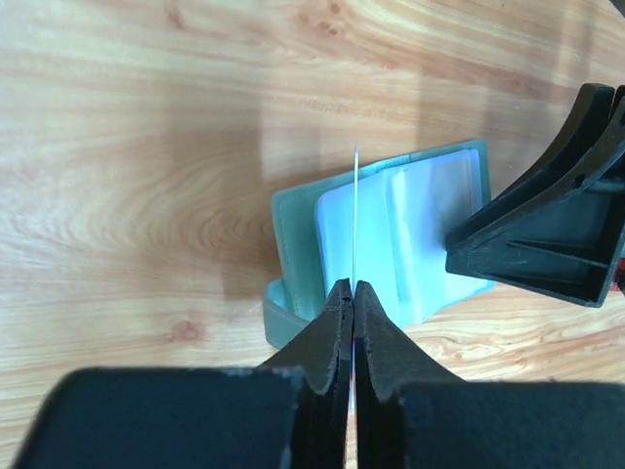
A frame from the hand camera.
Question: What's the distance to the spot at (619, 182) from the camera position? A rough figure will do. Don't use digits.
Answer: eighteen centimetres

Question: What's the length of the vector from the spot at (332, 170) to the spot at (619, 182)? A rough figure will do. Don't use digits.
Answer: fourteen centimetres

Question: Not the pixel distance, the real one: how far is the spot at (62, 106) from the spot at (4, 352)? A rough figure will do. Don't use digits.
Answer: ten centimetres

Question: Estimate depth: the spot at (332, 170). A rough figure will do. Don't use digits.
Answer: twenty-three centimetres

Question: What's the as-the-crow-flies distance from the spot at (278, 226) to the spot at (446, 116)? A rough figure will do. Don't use digits.
Answer: thirteen centimetres

